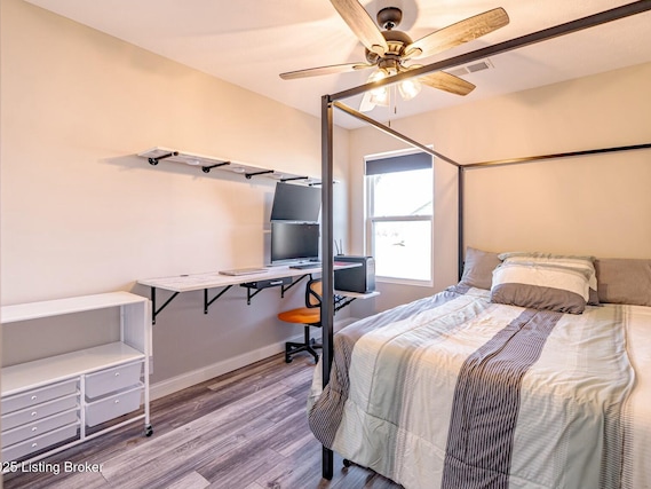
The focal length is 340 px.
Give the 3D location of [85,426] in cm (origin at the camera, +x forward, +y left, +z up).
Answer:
(191, 132, -100)

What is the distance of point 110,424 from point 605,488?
2495 mm

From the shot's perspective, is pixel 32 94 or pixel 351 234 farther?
pixel 351 234

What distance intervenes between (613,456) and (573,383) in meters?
0.21

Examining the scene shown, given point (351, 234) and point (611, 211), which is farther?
point (351, 234)

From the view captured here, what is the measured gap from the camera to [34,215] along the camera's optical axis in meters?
2.02

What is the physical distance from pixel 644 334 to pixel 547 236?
4.40 ft

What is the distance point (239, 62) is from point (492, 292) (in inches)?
100

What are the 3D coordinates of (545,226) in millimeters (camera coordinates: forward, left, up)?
(2816, -1896, 157)

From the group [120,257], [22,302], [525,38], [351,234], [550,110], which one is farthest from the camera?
[351,234]

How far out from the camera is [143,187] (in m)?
2.45

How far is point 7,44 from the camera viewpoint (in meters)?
1.92

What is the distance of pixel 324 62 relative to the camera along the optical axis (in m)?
2.53

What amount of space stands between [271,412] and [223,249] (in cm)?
137

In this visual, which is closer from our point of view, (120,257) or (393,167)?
(120,257)

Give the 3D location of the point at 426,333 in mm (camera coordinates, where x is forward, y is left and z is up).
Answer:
(1625, -494, -437)

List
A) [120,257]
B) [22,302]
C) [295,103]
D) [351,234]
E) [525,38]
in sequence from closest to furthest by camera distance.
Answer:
[525,38] < [22,302] < [120,257] < [295,103] < [351,234]

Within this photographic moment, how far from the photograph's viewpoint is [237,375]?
9.45ft

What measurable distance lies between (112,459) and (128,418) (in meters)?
0.42

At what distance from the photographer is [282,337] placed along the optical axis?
340 cm

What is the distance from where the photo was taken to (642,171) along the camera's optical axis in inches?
95.1

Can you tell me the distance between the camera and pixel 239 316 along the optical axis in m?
3.03

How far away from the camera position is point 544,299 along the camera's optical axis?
2155 millimetres
